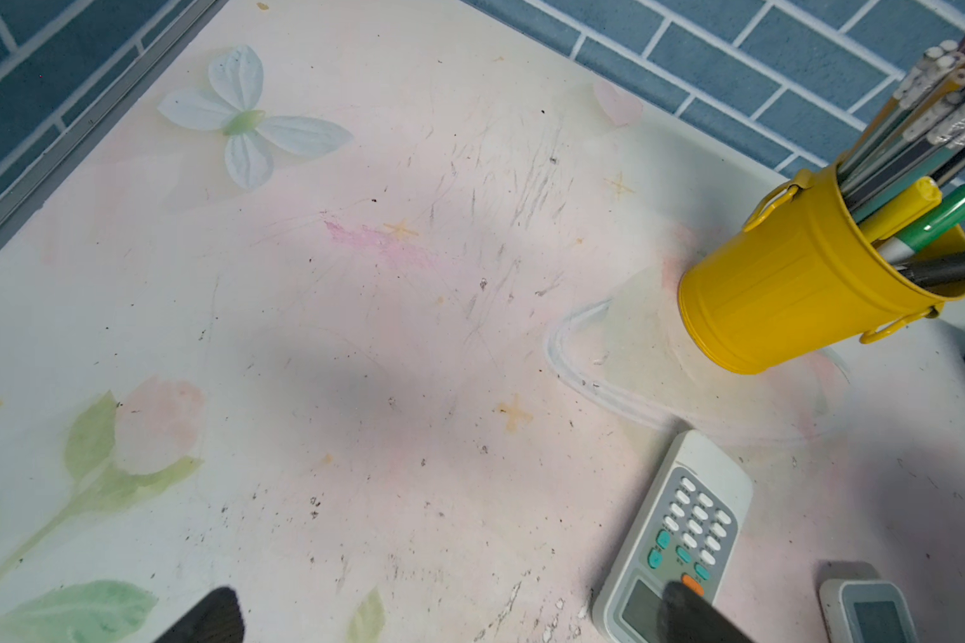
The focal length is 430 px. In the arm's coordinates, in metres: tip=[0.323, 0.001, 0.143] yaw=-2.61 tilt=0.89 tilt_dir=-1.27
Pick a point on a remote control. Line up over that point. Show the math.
Remote control: pixel (878, 639)
Going straight down, the gripper lands at: (366, 573)
Error right in the picture ≈ 0.317 m
Error up in the picture ≈ -0.040 m
Picture right, in the arm's axes = (cos(yaw), sin(yaw)) = (cos(-2.61), sin(-2.61)) = (-0.862, -0.507)
Picture up, in the arm's axes = (-sin(yaw), cos(yaw)) = (0.507, -0.862)
Move = error right × picture right + error up × picture up = 0.317 × (-0.862, -0.507) + (-0.040) × (0.507, -0.862) = (-0.294, -0.126) m
New position = tip + move = (0.323, 0.001) + (-0.294, -0.126) = (0.029, -0.125) m
Length of the move = √((-0.294)² + (-0.126)²) = 0.320 m
Lined up before moving (within 0.02 m)? 0.320 ≥ 0.02, so no
